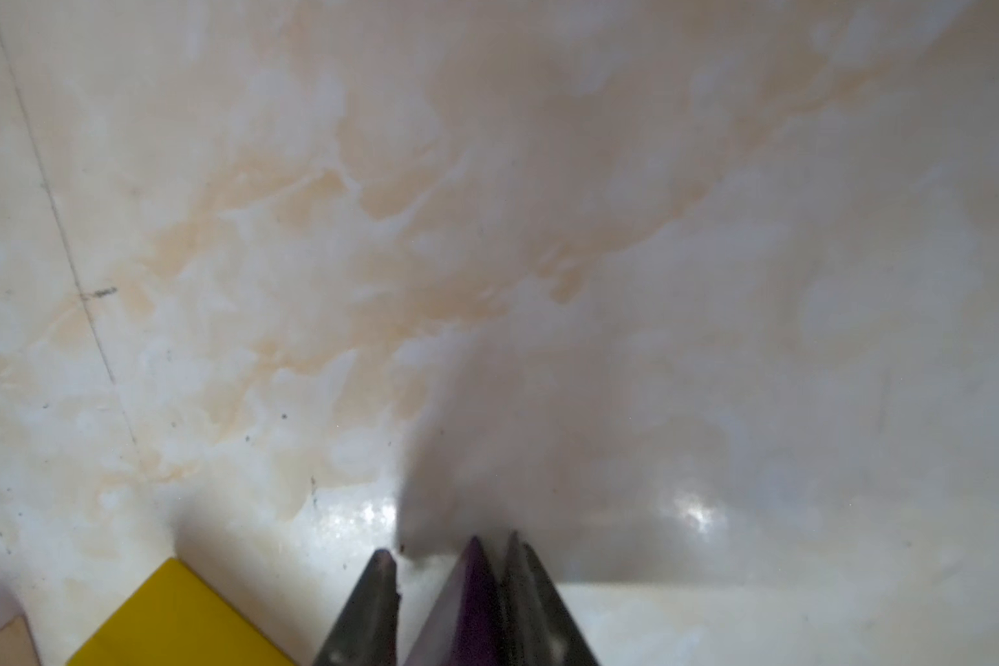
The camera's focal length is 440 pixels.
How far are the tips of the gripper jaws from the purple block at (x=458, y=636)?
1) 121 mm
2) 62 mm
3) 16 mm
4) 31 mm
3
